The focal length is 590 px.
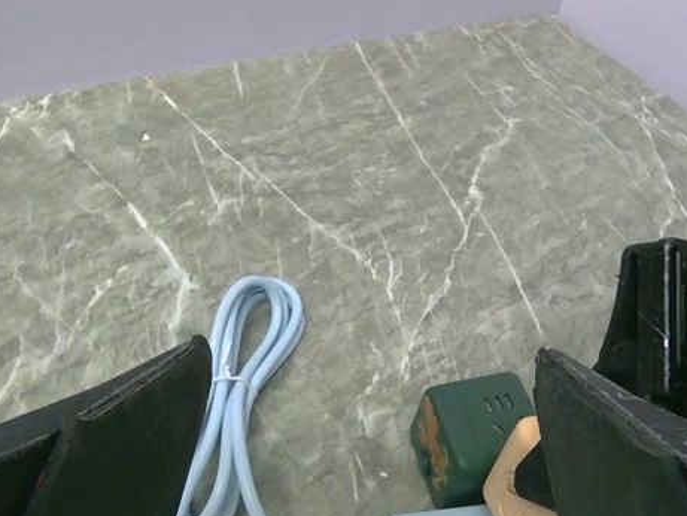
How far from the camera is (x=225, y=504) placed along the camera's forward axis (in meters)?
0.296

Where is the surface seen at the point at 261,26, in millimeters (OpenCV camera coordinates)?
(-83, -238, 622)

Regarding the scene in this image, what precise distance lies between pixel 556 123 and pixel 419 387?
0.387 metres

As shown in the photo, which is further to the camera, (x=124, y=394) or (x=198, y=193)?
(x=198, y=193)

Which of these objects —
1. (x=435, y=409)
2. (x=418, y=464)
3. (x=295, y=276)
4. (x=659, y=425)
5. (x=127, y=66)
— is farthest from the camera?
(x=127, y=66)

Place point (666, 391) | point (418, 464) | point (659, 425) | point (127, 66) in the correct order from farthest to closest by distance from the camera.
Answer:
point (127, 66)
point (418, 464)
point (666, 391)
point (659, 425)

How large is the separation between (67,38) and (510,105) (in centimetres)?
43.7

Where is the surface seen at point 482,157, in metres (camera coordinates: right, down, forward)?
(0.136, -0.098, 0.566)

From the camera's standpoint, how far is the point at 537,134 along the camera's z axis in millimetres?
606

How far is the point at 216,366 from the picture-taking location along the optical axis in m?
0.342

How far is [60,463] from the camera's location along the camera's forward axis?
0.284 ft

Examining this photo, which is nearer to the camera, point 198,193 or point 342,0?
point 198,193

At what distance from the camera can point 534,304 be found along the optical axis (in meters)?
0.440

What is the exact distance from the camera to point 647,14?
2.398ft

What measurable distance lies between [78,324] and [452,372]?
0.246 metres

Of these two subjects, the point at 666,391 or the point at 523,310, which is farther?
the point at 523,310

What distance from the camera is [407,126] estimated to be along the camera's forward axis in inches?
23.08

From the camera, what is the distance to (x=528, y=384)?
38.9 cm

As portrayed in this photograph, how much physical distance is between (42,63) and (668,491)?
59.0 cm

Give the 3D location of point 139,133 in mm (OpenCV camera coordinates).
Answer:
(-176, -107, 528)

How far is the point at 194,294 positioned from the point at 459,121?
0.338 m

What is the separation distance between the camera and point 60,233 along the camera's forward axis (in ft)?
1.441

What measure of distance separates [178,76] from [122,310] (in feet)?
0.956
